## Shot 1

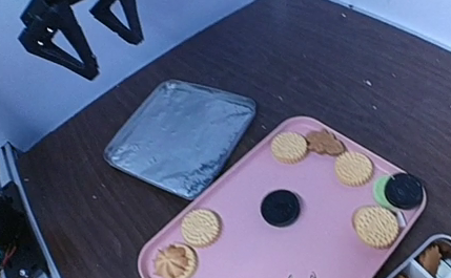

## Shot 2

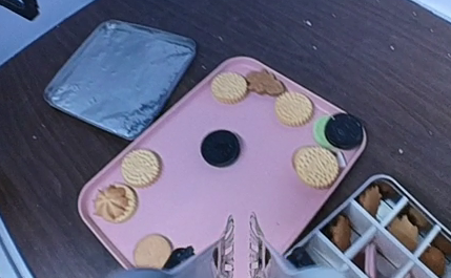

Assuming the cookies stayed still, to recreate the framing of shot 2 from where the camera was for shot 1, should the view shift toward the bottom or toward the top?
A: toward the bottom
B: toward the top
A

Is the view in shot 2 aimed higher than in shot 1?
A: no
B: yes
A

